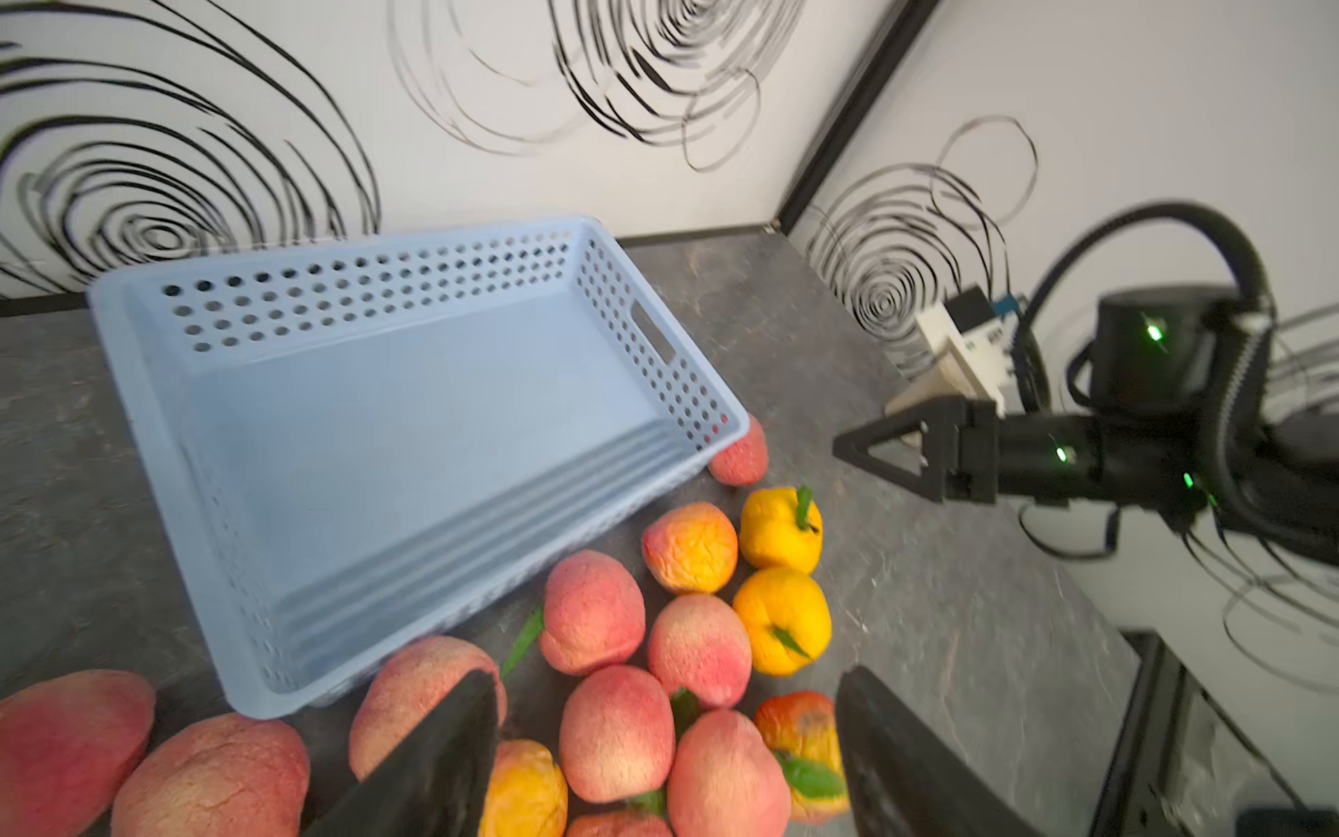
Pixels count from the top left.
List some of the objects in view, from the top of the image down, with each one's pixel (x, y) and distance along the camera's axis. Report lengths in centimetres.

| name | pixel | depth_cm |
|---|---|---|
| blue plastic basket | [349, 452] | 33.2 |
| pink peach | [745, 462] | 41.9 |
| yellow fruit | [770, 535] | 37.8 |
| yellow fruit | [693, 547] | 33.6 |
| pink peach | [594, 608] | 28.1 |
| yellow fruit | [785, 614] | 33.3 |
| pink peach | [699, 644] | 29.3 |
| pink peach | [412, 683] | 23.2 |
| yellow fruit | [802, 725] | 29.5 |
| pink peach | [616, 732] | 25.0 |
| pink peach | [229, 775] | 19.6 |
| pink peach | [724, 780] | 25.2 |
| yellow fruit | [527, 794] | 22.9 |

